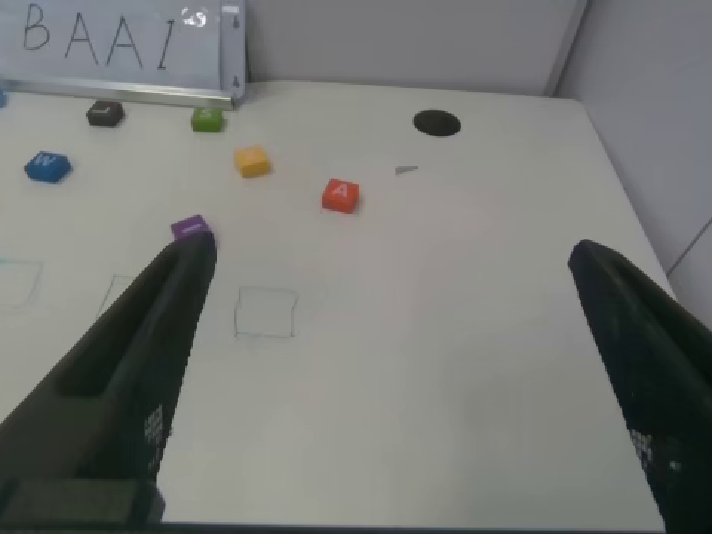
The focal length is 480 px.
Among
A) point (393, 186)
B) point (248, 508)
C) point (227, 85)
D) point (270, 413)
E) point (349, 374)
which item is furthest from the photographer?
point (227, 85)

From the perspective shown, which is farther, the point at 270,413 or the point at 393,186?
the point at 393,186

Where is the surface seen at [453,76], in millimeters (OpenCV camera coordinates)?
(131, -257, 651)

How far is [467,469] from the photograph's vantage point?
323 mm

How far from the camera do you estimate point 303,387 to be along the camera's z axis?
357mm

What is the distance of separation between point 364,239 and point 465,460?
0.218 metres

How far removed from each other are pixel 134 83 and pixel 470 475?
576 mm

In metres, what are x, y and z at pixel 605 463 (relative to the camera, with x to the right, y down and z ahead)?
(0.173, 0.136, 0.329)

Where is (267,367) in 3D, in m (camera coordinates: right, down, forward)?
(-0.068, 0.077, 0.368)

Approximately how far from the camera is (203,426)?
33.4cm

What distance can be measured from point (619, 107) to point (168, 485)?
599 millimetres

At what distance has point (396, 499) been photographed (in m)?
0.308

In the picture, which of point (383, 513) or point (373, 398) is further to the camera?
point (373, 398)

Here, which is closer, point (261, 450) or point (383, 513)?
point (383, 513)

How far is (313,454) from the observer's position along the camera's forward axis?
32.5 centimetres

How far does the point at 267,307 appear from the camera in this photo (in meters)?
0.404

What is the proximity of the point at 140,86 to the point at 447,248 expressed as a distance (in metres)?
0.429

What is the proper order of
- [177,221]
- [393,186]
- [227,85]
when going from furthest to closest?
[227,85], [393,186], [177,221]

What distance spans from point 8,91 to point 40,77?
0.048m

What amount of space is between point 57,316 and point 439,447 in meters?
0.318

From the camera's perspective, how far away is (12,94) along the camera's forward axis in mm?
601

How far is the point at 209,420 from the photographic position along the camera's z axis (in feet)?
1.106

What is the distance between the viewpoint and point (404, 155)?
0.554 m
